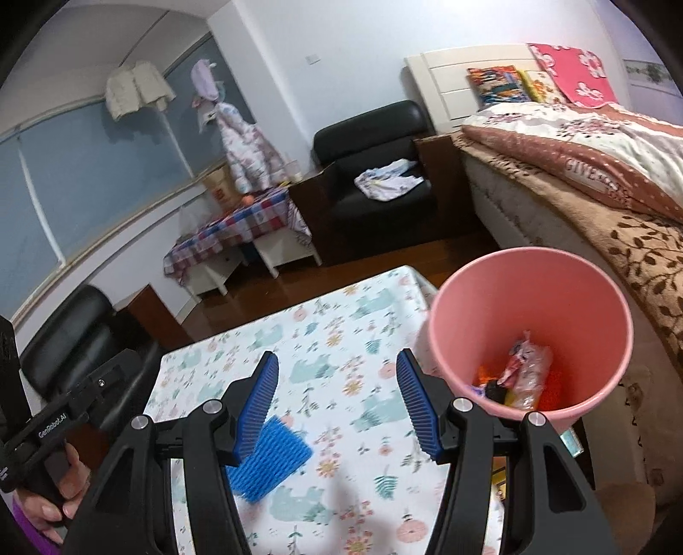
The range from the camera to the point at (538, 180) is 0.46 m.
Going straight from the point at (384, 223) to the point at (538, 180) covers 0.92 m.
Ranking the point at (305, 191) and the point at (522, 167) by depth, the farther comes out as the point at (305, 191).
The front-to-back separation from the point at (439, 279) back to the point at (185, 101) is 0.60 m.
